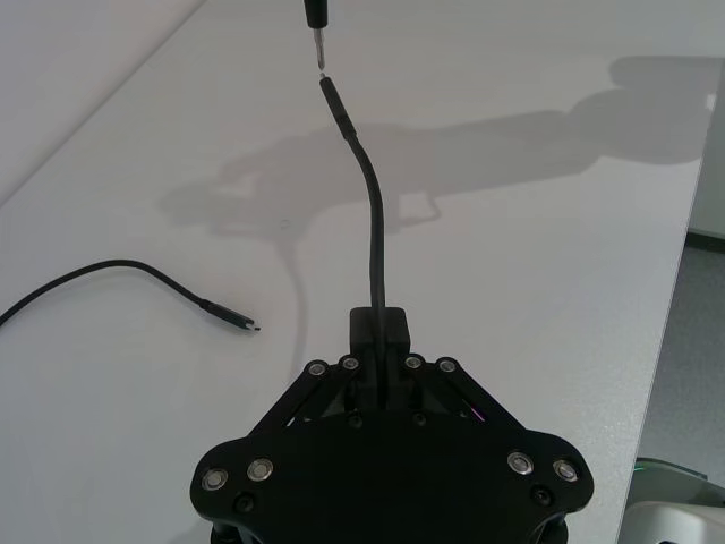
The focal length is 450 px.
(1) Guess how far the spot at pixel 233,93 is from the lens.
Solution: About 424 millimeters
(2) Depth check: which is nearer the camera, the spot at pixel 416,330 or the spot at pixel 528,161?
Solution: The spot at pixel 416,330
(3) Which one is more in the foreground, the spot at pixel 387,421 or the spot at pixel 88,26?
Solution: The spot at pixel 387,421
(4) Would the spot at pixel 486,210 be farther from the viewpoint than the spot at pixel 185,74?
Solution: No
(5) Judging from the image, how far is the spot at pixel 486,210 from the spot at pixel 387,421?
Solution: About 230 millimeters
